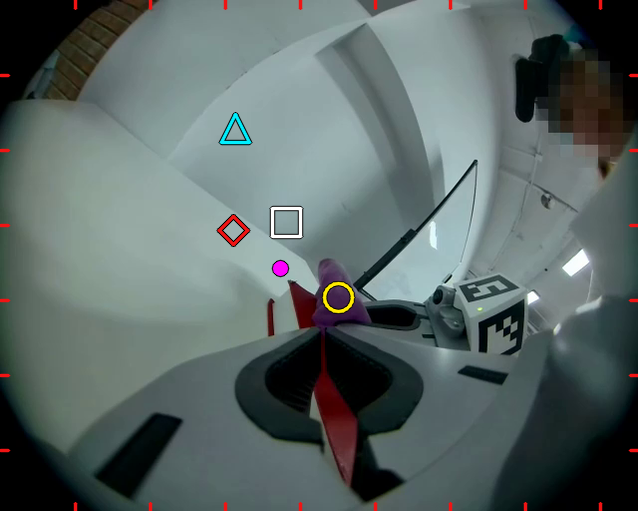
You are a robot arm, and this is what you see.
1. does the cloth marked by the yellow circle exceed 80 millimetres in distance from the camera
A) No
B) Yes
B) Yes
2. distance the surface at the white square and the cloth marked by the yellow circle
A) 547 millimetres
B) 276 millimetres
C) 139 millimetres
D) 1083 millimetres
A) 547 millimetres
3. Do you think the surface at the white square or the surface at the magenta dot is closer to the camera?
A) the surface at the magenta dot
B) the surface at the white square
A) the surface at the magenta dot
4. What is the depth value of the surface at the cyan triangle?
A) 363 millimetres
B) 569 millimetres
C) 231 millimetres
A) 363 millimetres
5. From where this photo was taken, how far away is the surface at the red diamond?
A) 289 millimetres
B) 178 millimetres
A) 289 millimetres
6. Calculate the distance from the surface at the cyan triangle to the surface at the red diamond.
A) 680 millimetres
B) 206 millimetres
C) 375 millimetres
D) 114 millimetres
C) 375 millimetres
